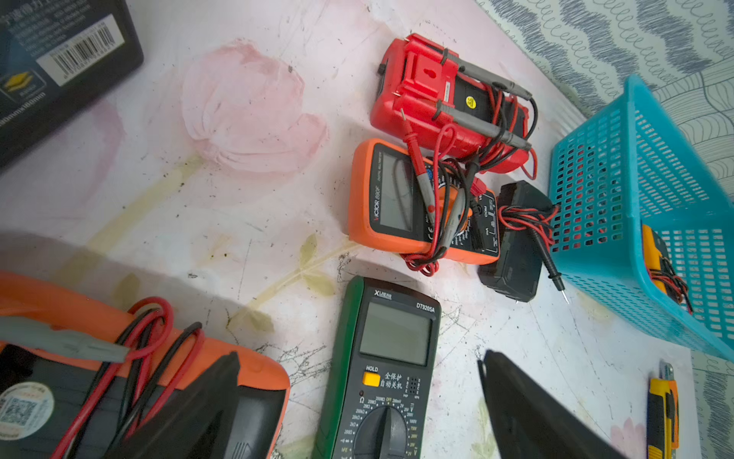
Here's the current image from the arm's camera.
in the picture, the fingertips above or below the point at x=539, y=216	Below
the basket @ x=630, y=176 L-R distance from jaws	Right: 27.5 centimeters
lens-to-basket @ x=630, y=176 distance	26.3 centimeters
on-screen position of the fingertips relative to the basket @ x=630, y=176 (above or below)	Below
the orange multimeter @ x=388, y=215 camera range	19.8 centimeters
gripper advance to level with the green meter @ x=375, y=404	4.9 centimeters
